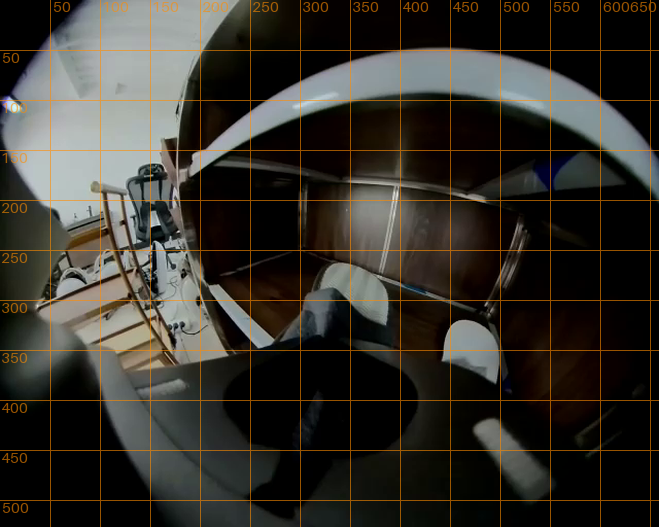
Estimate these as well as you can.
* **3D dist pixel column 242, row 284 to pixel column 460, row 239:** 0.594 m.
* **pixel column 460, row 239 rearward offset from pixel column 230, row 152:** 0.195 m.
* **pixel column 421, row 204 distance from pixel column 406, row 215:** 0.052 m.
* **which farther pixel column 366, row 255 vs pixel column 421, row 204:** Pixel column 366, row 255.
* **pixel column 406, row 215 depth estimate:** 0.398 m.
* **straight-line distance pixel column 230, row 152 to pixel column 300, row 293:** 0.322 m.
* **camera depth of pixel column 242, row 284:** 0.390 m.
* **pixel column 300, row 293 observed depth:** 0.381 m.
